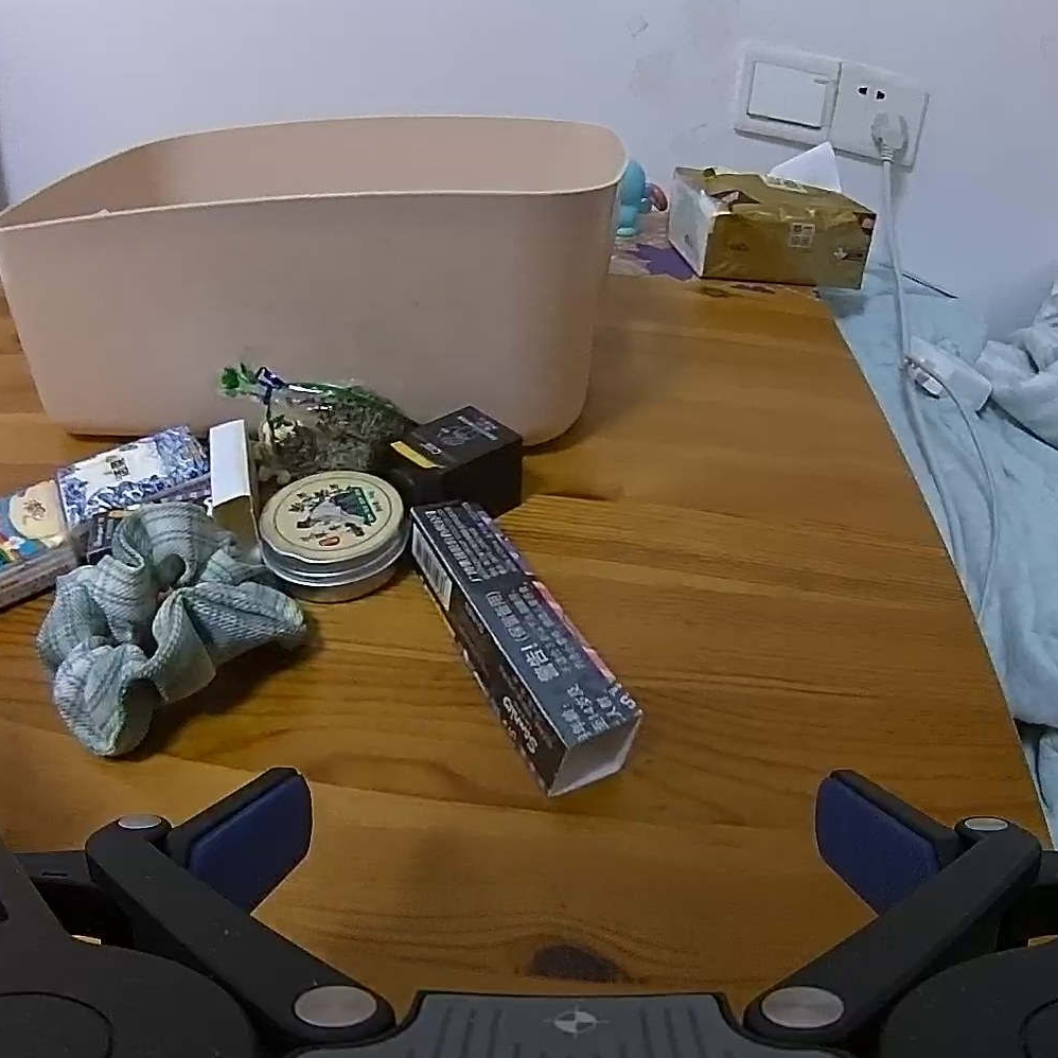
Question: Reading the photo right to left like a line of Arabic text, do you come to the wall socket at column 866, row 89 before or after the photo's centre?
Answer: before

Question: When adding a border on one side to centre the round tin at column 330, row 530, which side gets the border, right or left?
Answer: left

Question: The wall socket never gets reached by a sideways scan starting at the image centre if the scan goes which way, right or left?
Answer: left

